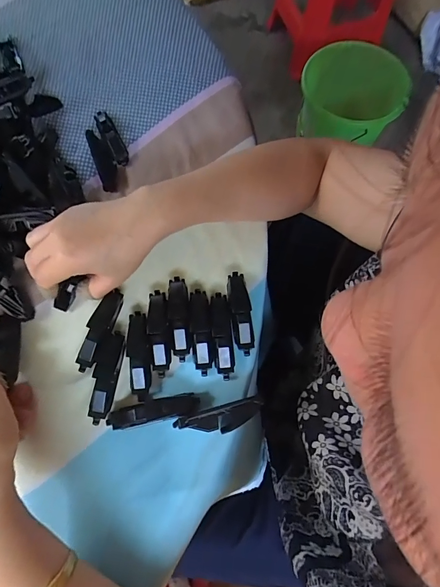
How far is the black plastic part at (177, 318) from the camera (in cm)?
34.6
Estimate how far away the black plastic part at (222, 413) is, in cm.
31.9
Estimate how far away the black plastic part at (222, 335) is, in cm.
34.2
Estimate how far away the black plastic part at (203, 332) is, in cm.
34.3
